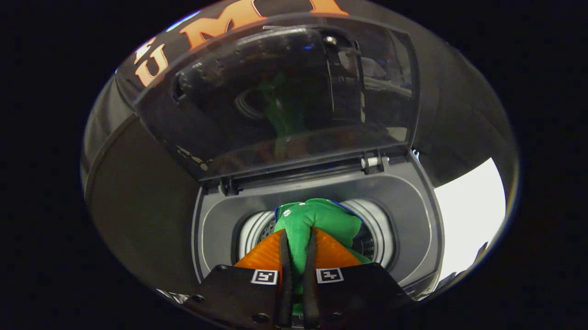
How far are the point at (349, 133) and the point at (254, 211) from each other in inches? Roughly is fine. Reply in plain English.
Answer:
Straight-line distance, the point at (349, 133) to the point at (254, 211): 8 in.
How far are the point at (322, 260) and the point at (252, 162) from each other in inches? Roughly is fine. Reply in plain English.
Answer:
Straight-line distance, the point at (322, 260) to the point at (252, 162): 7 in.
How far are the point at (176, 193) and the point at (233, 210) from each other in inches? Roughly is fine. Reply in plain English.
Answer:
Straight-line distance, the point at (176, 193) to the point at (233, 210): 5 in.
How big is the depth gap between the point at (254, 211) and the point at (252, 162) in inches? Roughly is fine. Use a full sentence.
Answer:
The difference in camera distance, the point at (254, 211) minus the point at (252, 162), is 2 in.
Does the point at (205, 89) lie farther from the camera than the point at (176, 193)? Yes or no?
Answer:
No
